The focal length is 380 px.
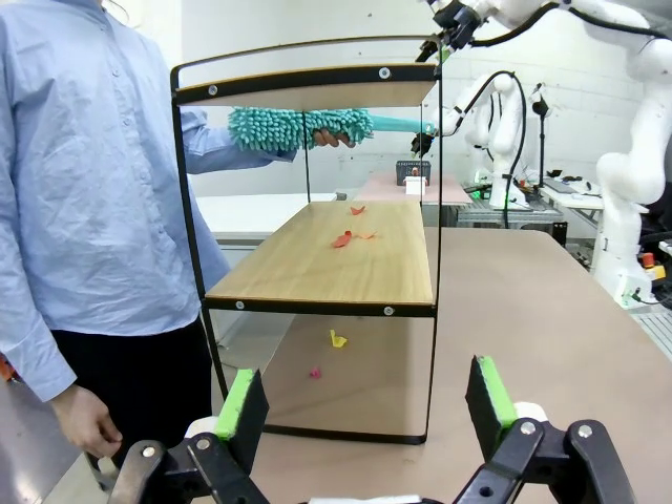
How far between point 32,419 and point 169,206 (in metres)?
1.776

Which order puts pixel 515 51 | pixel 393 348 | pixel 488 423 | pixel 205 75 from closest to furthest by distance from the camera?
pixel 488 423 < pixel 393 348 < pixel 205 75 < pixel 515 51

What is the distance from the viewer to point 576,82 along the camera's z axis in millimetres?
2908

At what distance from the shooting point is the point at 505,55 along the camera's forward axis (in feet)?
9.708

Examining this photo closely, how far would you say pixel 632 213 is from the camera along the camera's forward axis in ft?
2.477

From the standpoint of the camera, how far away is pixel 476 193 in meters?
2.273

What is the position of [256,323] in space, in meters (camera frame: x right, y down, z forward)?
(-0.505, 0.418, 2.357)

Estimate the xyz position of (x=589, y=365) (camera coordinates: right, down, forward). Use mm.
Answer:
(348, 148, 427)

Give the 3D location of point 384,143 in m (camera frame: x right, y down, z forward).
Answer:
(0.457, -1.079, 3.452)

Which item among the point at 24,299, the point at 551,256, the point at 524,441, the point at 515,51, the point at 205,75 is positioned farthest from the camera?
the point at 515,51

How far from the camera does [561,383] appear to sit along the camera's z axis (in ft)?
1.328

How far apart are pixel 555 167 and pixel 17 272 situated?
155.43 inches

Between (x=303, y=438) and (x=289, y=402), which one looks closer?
(x=303, y=438)

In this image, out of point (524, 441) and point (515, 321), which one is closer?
point (524, 441)

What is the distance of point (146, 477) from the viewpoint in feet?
0.260

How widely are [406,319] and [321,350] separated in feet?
0.505

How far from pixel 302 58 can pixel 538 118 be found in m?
2.171

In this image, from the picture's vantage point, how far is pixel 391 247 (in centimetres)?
42.6

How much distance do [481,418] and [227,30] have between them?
8.448 ft

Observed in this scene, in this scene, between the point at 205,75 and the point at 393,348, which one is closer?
the point at 393,348

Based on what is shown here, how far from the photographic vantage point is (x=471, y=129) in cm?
263.9

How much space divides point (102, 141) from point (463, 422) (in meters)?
0.576

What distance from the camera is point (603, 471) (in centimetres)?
6.4
